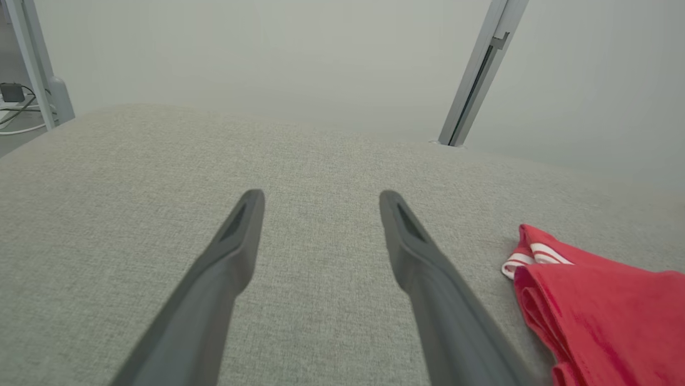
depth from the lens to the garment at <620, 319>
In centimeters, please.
19 centimeters

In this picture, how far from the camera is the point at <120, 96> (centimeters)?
74 centimeters

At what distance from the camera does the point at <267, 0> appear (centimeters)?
60 centimeters

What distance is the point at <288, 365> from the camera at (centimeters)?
17 centimeters

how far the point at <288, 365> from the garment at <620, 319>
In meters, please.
0.20 meters

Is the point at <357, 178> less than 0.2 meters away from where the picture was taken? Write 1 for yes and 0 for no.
0

